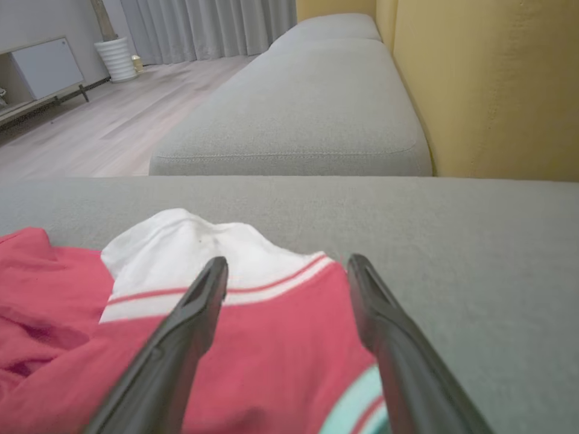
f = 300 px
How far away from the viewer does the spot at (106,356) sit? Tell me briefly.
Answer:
The spot at (106,356) lies at roughly 0.160 m from the camera.
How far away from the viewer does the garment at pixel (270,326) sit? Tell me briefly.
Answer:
The garment at pixel (270,326) lies at roughly 0.155 m from the camera.
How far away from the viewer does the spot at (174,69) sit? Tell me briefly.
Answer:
The spot at (174,69) lies at roughly 3.379 m from the camera.
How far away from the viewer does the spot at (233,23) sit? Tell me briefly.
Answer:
The spot at (233,23) lies at roughly 3.386 m from the camera.
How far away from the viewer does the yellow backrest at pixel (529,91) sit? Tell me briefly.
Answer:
The yellow backrest at pixel (529,91) lies at roughly 0.378 m from the camera.
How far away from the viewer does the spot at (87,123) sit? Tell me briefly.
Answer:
The spot at (87,123) lies at roughly 2.061 m from the camera.
